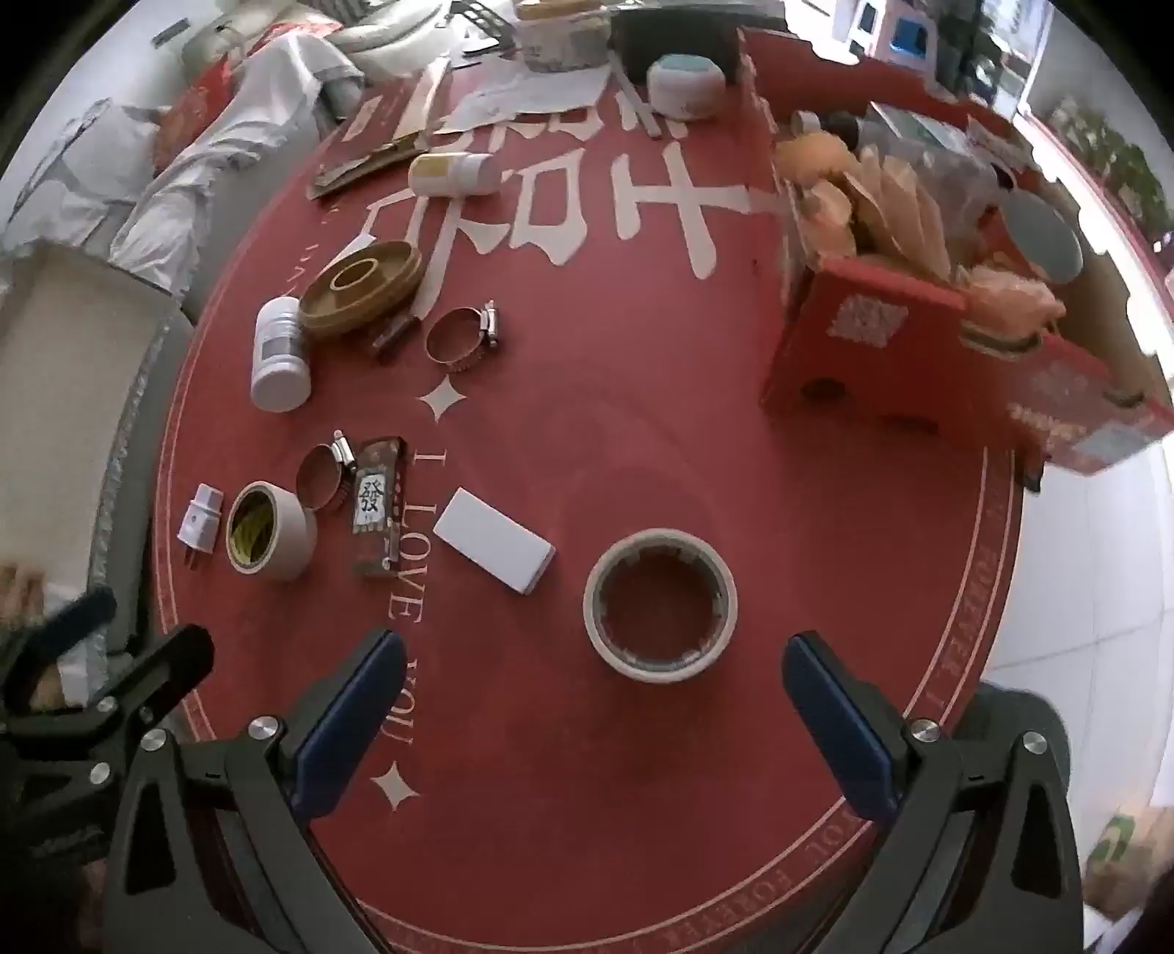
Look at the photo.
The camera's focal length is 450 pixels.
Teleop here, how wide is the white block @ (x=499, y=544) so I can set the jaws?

2 cm.

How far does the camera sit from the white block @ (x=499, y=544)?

18 cm.

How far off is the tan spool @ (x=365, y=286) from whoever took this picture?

22 cm.

